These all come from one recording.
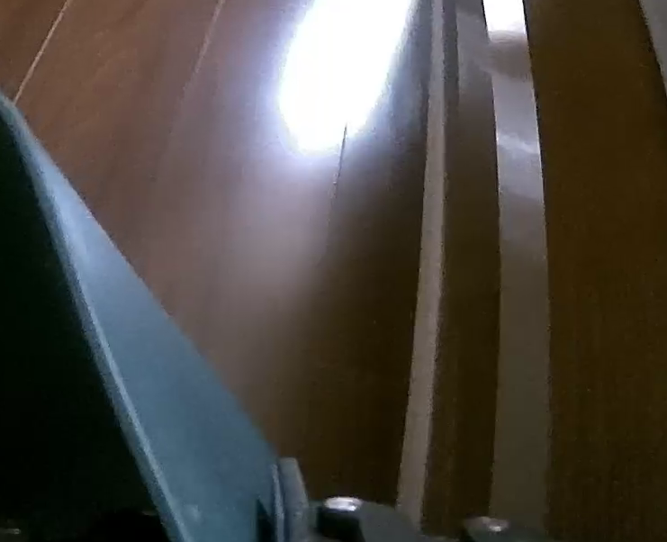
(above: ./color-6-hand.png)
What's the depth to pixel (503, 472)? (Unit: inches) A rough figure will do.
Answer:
17 inches
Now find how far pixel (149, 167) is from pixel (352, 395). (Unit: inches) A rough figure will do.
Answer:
9 inches
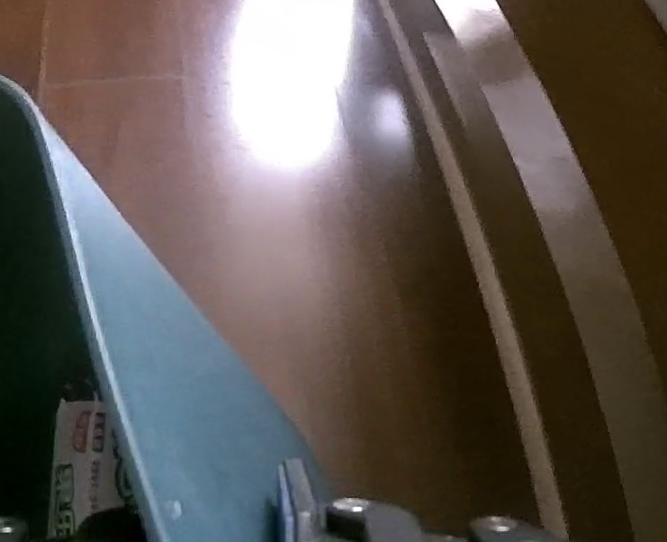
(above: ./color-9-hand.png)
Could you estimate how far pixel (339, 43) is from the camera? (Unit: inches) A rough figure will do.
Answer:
26 inches
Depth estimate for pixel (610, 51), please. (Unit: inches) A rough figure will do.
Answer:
14 inches
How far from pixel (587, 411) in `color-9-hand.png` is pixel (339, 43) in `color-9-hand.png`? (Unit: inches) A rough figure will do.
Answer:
17 inches
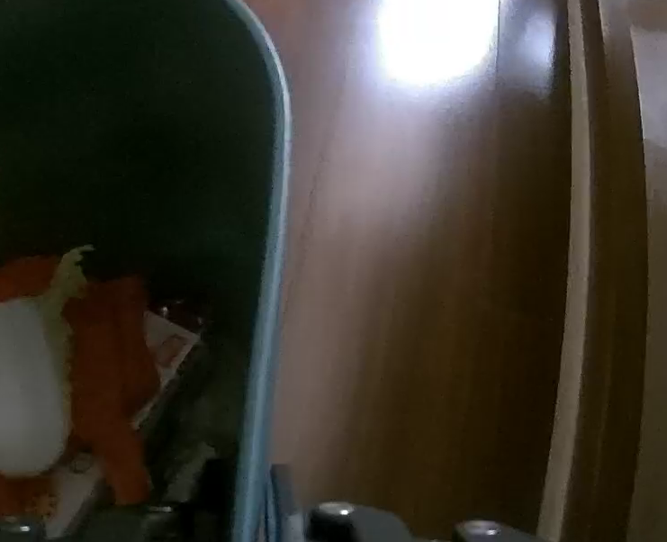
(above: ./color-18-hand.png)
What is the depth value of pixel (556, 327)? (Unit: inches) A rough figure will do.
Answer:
18 inches
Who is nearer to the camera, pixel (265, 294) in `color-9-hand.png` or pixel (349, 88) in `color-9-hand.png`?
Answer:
pixel (265, 294) in `color-9-hand.png`
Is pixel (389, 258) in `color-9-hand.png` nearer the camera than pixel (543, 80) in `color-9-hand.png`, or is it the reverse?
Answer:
pixel (543, 80) in `color-9-hand.png`
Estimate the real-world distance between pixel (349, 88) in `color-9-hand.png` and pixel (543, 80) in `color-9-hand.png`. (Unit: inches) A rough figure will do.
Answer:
9 inches
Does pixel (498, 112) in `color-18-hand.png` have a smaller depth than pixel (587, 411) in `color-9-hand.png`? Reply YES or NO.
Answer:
NO
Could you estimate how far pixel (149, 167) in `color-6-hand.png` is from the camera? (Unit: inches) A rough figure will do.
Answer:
20 inches
